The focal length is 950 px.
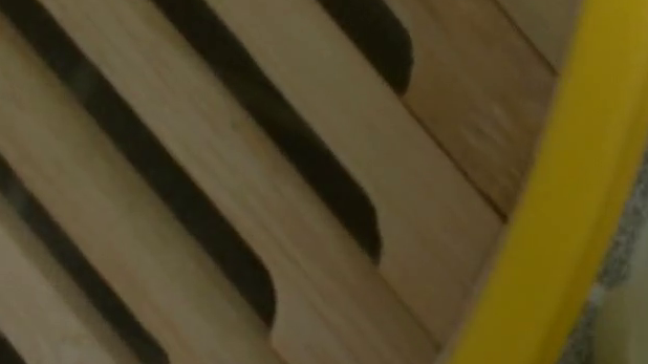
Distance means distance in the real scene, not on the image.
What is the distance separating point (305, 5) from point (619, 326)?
0.055 metres

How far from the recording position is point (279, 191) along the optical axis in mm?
123

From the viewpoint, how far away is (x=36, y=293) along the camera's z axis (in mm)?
127

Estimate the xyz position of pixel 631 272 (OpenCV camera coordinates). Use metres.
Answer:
(0.038, 0.011, 0.115)

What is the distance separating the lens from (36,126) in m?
0.127

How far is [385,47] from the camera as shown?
12.2 centimetres

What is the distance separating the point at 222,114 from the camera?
0.407ft

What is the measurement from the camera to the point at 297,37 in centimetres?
12.2

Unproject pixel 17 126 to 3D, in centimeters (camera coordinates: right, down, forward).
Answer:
(-4.0, -0.7, 12.7)

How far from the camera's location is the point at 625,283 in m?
0.115

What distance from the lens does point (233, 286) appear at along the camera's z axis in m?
0.124

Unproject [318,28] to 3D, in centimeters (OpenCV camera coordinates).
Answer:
(-0.1, -1.9, 12.1)

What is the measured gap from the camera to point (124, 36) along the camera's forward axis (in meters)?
0.125
